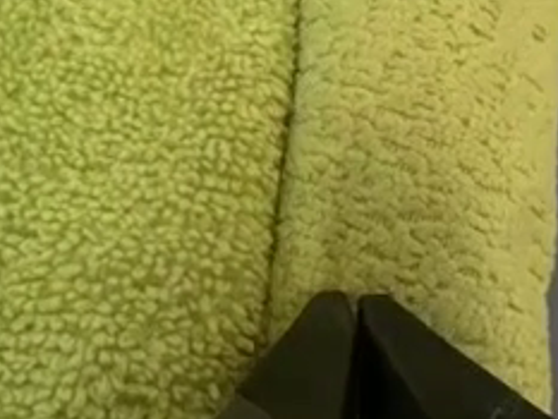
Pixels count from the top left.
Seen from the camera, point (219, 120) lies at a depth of 119 mm.
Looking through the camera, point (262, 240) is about 114 mm away.
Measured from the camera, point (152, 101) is 118 mm away.
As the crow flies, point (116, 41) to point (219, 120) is 20 mm.
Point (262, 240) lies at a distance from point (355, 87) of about 27 mm.
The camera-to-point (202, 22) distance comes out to 125 mm.
